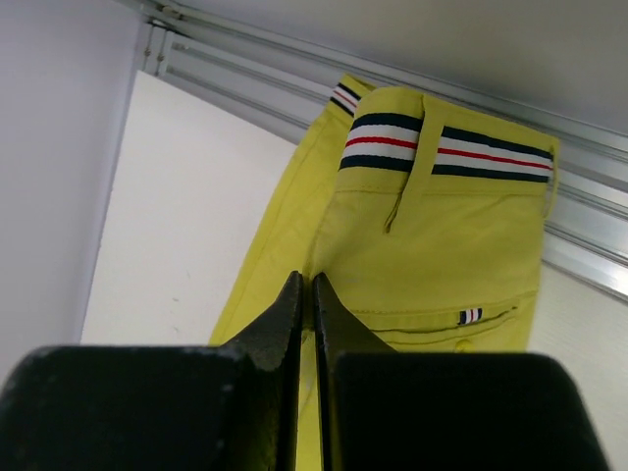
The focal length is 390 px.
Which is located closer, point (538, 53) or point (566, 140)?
point (538, 53)

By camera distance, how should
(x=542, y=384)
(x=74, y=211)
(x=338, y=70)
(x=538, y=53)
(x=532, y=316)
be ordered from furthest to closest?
1. (x=74, y=211)
2. (x=338, y=70)
3. (x=532, y=316)
4. (x=538, y=53)
5. (x=542, y=384)

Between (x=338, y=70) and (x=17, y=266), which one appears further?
(x=17, y=266)

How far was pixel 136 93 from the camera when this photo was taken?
521 millimetres

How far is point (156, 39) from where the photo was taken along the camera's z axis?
20.38 inches

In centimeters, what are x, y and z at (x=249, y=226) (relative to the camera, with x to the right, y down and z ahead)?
(-7.4, -1.0, 43.4)

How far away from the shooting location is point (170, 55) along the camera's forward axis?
1.657 feet

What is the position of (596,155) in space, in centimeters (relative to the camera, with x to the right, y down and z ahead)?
(21.1, -6.0, 28.6)

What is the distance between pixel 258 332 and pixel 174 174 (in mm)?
453

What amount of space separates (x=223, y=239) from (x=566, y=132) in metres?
0.356

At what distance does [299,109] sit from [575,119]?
24.8 cm

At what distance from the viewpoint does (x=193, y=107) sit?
468 mm

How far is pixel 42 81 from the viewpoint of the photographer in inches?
18.31

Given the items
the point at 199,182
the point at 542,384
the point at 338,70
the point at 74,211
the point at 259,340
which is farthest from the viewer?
the point at 74,211

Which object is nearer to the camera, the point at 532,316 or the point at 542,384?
the point at 542,384

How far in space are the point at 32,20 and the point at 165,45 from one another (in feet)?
0.469

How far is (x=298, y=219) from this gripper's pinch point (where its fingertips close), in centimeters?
24.4

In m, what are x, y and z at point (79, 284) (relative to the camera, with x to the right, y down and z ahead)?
(-0.385, 0.080, 0.622)

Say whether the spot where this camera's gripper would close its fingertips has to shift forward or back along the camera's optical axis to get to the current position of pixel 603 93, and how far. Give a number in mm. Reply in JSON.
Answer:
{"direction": "forward", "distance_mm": 77}

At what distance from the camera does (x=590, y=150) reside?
28.8cm

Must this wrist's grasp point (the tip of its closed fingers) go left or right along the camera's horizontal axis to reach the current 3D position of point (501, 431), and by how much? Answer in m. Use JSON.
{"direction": "right", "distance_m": 0.017}

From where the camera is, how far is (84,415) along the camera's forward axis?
30 millimetres

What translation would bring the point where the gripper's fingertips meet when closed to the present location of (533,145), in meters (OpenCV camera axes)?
(0.143, -0.075, 0.095)

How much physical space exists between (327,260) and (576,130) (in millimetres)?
258

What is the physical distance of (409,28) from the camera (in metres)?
0.250

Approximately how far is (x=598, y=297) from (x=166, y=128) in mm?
490

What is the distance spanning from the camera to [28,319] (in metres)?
0.578
